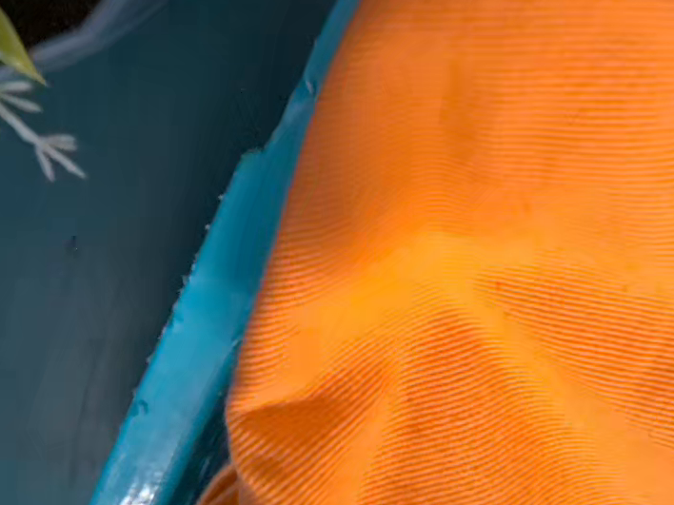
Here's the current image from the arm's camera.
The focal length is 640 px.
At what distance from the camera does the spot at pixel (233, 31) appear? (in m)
Approximately 0.221m.
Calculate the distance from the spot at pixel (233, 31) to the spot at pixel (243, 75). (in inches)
Approximately 0.6in.
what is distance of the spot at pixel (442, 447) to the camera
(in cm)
Approximately 13.8cm.
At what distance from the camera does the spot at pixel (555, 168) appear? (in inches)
Approximately 4.9in.
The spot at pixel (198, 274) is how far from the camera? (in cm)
Approximately 14.1cm.
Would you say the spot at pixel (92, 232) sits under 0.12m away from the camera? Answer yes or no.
No.
